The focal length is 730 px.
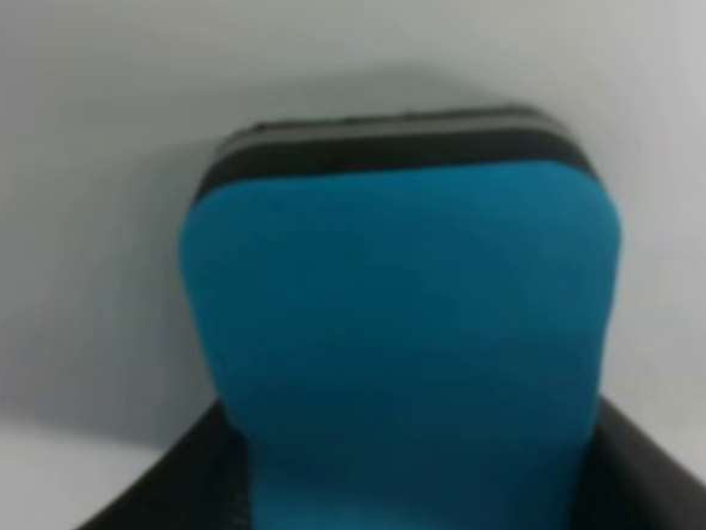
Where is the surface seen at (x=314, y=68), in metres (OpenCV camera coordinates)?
(-0.005, -0.026, 0.099)

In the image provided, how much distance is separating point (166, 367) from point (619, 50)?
0.276 feet

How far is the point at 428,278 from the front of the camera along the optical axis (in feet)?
0.29

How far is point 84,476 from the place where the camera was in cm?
13.3

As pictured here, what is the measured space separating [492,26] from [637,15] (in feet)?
0.06

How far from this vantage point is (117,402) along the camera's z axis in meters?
0.12

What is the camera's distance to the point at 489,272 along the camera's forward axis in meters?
0.09

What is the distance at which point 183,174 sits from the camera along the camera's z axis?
0.346 ft

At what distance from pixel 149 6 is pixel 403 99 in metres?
0.04

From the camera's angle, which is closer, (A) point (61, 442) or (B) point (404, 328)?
(B) point (404, 328)

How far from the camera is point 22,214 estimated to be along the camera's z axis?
10.7 centimetres

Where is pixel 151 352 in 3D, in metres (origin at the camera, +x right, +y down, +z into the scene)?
(-0.033, 0.014, 0.120)

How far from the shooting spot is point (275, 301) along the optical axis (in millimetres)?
91

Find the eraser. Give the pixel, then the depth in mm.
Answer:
(398, 355), 94 mm

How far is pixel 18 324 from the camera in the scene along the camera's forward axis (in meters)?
0.12

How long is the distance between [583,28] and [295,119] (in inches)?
1.58

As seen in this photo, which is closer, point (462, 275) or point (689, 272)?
point (462, 275)
